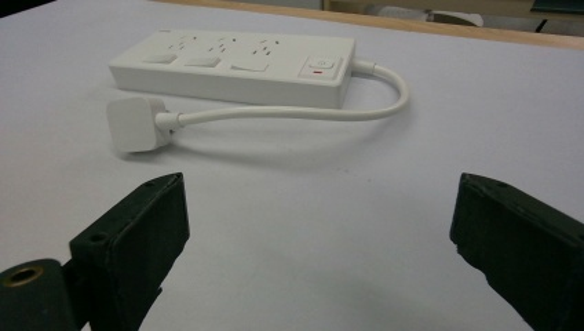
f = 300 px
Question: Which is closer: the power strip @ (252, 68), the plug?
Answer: The plug

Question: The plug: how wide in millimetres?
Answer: 34 mm

